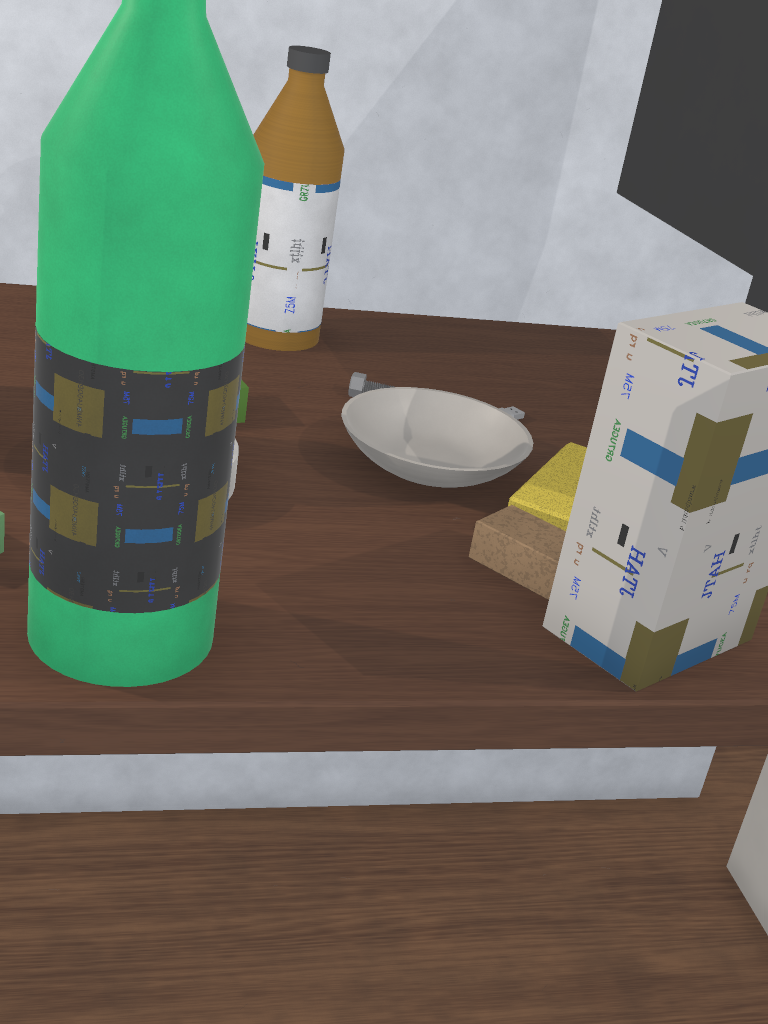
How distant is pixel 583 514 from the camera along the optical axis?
0.64 meters

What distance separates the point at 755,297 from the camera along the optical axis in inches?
35.54

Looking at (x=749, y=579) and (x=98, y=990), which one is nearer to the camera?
(x=749, y=579)

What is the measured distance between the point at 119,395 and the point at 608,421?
239 mm

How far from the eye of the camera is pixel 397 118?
1.15 metres

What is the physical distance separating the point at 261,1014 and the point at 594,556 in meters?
0.80

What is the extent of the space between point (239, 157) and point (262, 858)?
1089mm

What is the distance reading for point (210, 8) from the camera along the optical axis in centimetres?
107.7

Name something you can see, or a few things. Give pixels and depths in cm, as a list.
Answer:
- bottle (295, 208): 92.8 cm
- box (519, 548): 71.1 cm

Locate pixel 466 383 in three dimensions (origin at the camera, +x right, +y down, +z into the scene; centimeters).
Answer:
(6.3, -9.8, 97.8)

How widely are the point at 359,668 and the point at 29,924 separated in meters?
0.85

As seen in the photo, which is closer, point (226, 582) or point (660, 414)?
point (660, 414)

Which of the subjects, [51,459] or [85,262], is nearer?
[85,262]

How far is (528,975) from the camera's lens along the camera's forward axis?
1.35 metres

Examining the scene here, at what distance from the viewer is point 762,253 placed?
894 millimetres

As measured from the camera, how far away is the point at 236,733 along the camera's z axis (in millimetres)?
592

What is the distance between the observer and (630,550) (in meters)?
0.62

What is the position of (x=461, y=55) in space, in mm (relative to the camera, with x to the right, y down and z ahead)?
(69, -406, 1139)
